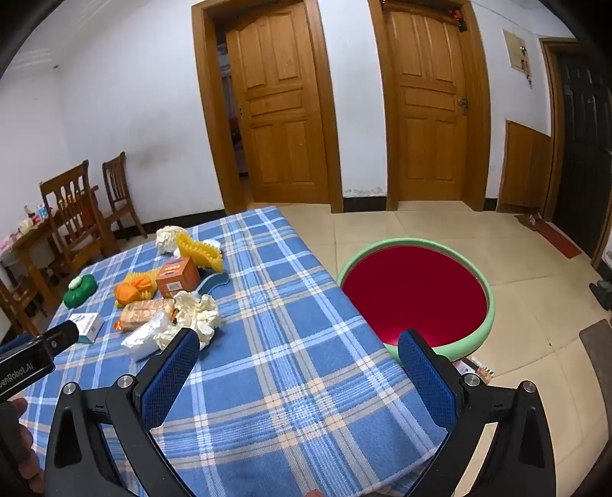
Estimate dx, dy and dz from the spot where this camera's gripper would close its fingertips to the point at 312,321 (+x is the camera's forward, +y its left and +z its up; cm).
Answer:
(10.9, -1.1, -2.6)

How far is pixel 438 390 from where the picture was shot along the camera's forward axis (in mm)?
64

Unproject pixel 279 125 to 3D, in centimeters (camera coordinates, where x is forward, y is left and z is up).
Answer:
(177.2, 17.9, 115.2)

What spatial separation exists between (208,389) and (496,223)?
220.1cm

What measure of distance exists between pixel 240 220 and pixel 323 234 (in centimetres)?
112.4

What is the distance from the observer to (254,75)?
5.082 feet

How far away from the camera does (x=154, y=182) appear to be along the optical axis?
5.855 ft

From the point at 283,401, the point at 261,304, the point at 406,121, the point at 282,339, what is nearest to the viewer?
the point at 283,401

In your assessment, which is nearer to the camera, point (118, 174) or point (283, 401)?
point (283, 401)

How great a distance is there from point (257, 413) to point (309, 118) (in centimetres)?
195.3

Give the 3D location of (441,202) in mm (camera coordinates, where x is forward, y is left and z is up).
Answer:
(1871, -1307, 551)

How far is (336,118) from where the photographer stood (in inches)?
56.42

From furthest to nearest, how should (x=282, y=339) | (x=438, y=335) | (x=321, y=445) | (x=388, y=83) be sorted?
(x=388, y=83) > (x=438, y=335) > (x=282, y=339) > (x=321, y=445)

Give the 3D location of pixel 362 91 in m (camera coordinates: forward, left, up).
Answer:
(1.295, -0.433, 1.189)

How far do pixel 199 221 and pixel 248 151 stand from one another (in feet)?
2.615

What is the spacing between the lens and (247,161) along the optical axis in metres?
2.070

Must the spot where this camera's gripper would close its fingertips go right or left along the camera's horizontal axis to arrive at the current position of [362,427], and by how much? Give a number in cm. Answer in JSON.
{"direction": "right", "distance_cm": 4.4}

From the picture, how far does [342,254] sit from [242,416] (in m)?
1.238

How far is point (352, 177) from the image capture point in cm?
168.2

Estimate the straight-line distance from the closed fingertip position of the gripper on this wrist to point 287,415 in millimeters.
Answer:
89

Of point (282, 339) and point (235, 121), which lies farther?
point (235, 121)

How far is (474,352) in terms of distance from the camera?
0.668 meters

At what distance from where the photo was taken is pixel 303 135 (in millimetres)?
1754

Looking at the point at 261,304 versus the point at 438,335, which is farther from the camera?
the point at 438,335

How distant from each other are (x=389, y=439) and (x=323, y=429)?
51mm

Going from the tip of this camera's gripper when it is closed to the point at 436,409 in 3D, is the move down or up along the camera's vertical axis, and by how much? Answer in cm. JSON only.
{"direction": "down", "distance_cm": 1.7}

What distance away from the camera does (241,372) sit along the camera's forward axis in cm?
19.6
